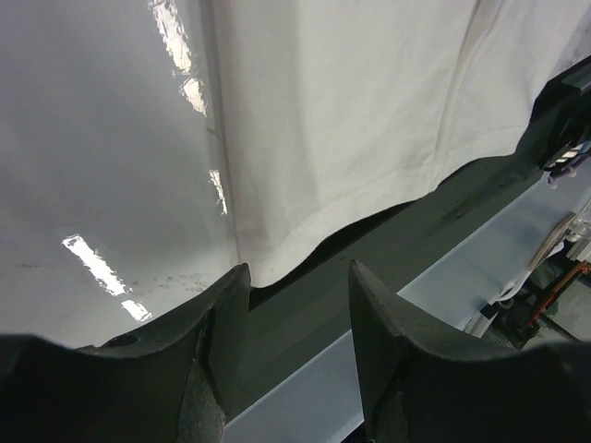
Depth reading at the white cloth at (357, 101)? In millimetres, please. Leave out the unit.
159
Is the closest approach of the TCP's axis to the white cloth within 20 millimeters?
nope
